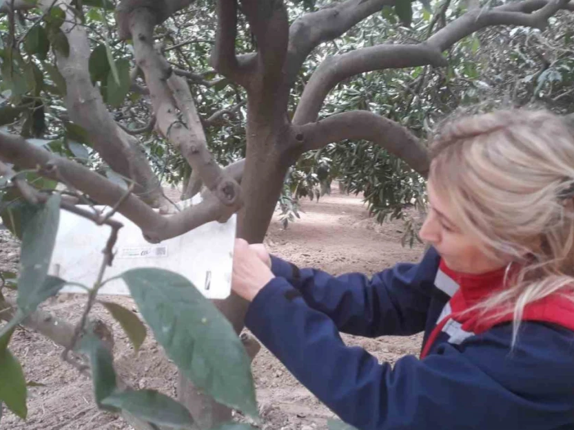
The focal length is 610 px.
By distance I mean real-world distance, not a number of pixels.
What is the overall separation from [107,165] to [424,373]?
103 cm

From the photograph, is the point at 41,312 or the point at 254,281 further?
the point at 41,312

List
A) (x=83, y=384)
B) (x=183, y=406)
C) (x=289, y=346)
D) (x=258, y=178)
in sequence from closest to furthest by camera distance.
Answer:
1. (x=183, y=406)
2. (x=289, y=346)
3. (x=258, y=178)
4. (x=83, y=384)

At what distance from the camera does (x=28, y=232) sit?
51cm

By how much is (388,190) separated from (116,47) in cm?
158

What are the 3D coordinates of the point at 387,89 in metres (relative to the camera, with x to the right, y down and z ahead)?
(0.50, -0.63, 3.05)

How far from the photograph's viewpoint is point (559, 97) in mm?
2790

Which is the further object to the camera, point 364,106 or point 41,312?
point 364,106

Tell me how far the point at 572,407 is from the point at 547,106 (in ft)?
6.40

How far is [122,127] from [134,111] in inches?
44.7

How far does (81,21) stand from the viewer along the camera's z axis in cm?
141

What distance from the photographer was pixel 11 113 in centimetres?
90

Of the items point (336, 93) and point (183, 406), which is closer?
point (183, 406)

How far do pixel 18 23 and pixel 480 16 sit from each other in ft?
4.62

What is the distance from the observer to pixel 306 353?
0.85 meters

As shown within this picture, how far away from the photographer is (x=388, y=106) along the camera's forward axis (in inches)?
112

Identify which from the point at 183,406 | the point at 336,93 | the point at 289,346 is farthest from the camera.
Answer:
the point at 336,93

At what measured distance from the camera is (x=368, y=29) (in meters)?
3.74

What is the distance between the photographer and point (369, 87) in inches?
118

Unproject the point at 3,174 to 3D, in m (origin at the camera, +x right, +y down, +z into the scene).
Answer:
(-0.29, -0.04, 0.63)

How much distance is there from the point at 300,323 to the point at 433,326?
0.39 meters

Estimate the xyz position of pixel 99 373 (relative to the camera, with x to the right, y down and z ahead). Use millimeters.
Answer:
(-139, 118, 457)

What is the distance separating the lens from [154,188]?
1.17m
